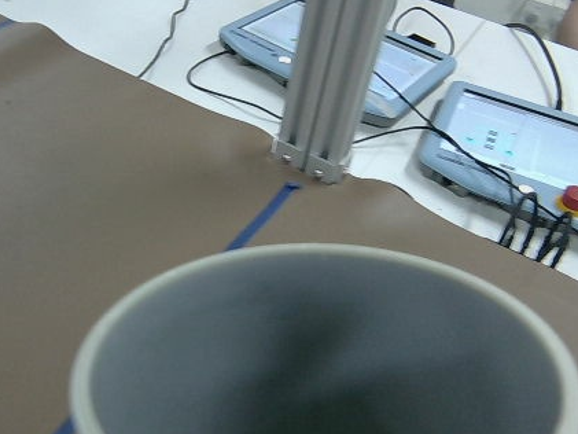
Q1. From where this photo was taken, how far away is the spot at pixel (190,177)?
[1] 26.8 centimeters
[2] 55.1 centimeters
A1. 2

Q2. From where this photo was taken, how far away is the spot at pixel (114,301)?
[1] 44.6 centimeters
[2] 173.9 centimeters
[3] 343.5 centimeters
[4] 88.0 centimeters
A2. 1

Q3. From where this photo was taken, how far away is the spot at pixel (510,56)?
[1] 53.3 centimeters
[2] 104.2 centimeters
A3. 2

